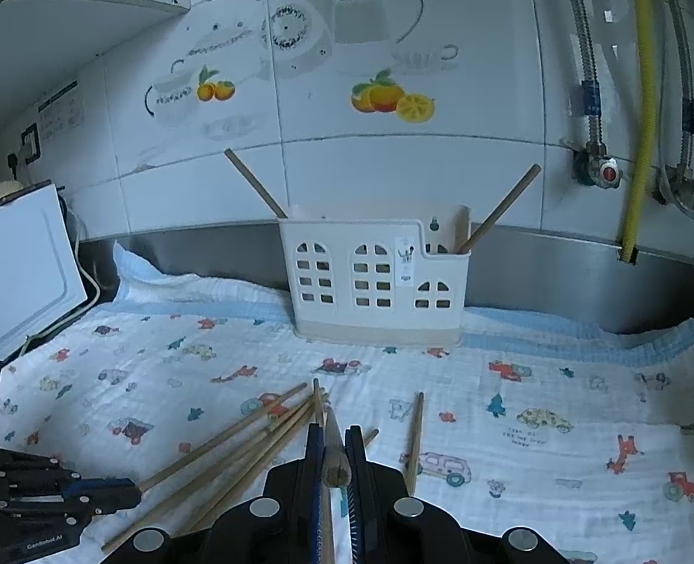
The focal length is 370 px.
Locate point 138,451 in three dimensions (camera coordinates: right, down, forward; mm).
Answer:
(-184, 142, 263)

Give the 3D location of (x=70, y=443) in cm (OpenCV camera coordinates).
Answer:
(-27.2, 14.7, 26.4)

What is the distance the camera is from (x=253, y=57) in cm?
42.4

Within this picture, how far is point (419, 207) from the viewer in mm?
394

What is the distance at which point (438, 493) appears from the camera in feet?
0.72

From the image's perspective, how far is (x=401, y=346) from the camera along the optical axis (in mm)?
395

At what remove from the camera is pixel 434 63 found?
37.6cm

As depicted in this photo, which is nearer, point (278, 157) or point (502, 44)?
point (502, 44)

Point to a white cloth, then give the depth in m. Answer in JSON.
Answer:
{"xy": [543, 391], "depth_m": 0.307}

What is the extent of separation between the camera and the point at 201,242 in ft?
1.76

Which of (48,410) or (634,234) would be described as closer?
(48,410)

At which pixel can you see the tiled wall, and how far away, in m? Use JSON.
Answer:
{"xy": [361, 22], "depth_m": 0.375}

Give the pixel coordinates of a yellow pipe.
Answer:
(648, 95)

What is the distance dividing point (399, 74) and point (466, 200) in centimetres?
17.3

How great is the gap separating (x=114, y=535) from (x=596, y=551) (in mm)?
340

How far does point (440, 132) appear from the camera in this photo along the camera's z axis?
408 millimetres

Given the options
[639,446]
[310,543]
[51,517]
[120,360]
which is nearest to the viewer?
[310,543]

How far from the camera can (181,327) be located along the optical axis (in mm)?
471

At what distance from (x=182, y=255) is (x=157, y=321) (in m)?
0.12

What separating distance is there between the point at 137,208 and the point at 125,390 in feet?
1.17
